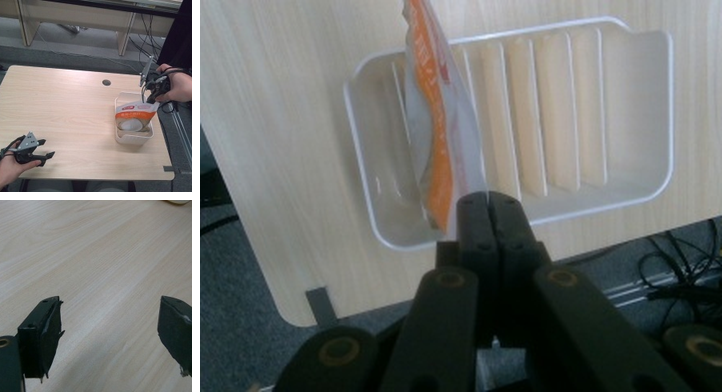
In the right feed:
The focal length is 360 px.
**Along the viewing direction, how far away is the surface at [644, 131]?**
0.295 m

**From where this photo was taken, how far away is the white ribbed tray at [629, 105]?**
0.302 m

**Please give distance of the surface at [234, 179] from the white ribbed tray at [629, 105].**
0.349 m

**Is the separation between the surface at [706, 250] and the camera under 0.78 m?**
No

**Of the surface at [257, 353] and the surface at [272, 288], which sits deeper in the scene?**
The surface at [257, 353]

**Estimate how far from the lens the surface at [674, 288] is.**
1.161 m

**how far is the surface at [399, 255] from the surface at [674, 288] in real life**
1.130 m

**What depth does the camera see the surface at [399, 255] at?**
0.353 m

